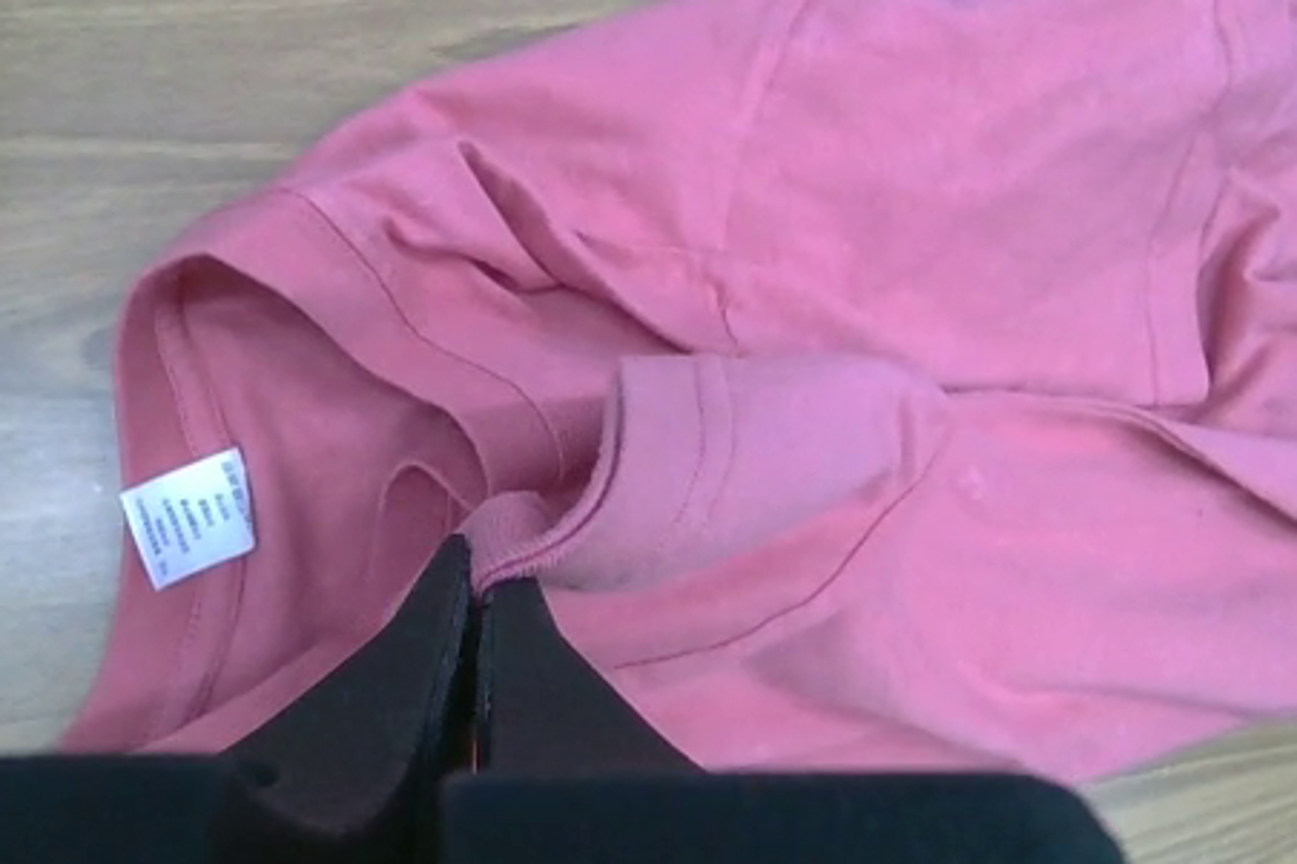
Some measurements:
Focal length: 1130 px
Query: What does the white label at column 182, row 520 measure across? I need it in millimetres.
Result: 29 millimetres.
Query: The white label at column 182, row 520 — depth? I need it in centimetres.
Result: 27.6 centimetres.
